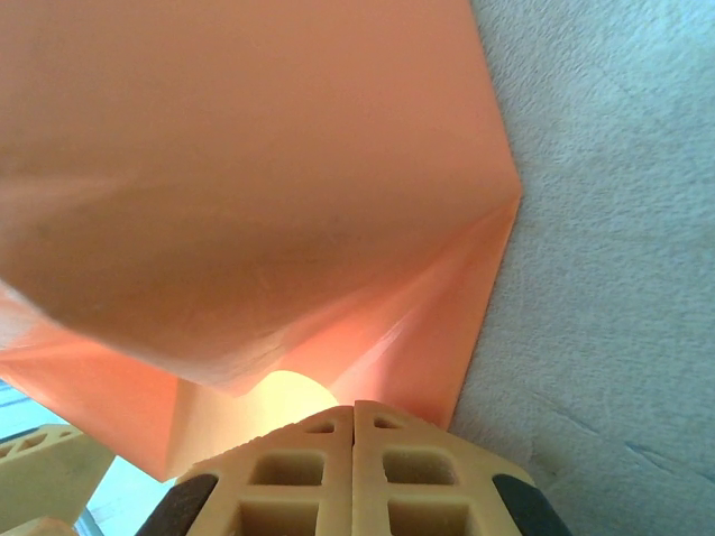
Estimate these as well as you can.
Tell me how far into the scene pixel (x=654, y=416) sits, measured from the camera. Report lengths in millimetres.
about 62 mm

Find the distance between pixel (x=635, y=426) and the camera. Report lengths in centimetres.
about 6.4 cm

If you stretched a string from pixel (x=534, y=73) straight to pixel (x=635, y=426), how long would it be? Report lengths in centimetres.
about 5.4 cm

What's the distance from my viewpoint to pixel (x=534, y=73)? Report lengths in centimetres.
about 6.7 cm

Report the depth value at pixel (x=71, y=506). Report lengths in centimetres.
about 18.4 cm

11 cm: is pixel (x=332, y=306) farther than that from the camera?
no

